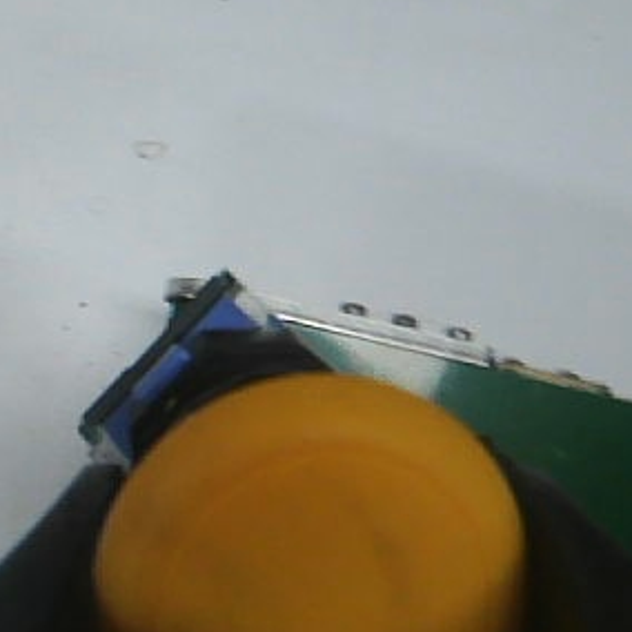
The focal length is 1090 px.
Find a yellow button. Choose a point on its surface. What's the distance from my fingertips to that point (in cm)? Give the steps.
Where the fingertips would meet: at (300, 603), depth: about 11.6 cm
Yellow button: at (310, 559), depth: about 9.3 cm
Ahead = object depth - fingertip depth = 9.3 - 11.6 = -2.3 cm
Right of the fingertips: about 0.1 cm
Down from the fingertips: about -1.0 cm
Distance = sqrt(ahead^2 + right^2 + down^2) = sqrt((-2.3)^2 + 0.1^2 + (-1.0)^2) = 2.5 cm
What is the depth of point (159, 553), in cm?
9.5
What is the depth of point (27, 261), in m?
0.316
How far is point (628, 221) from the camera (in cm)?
35.7
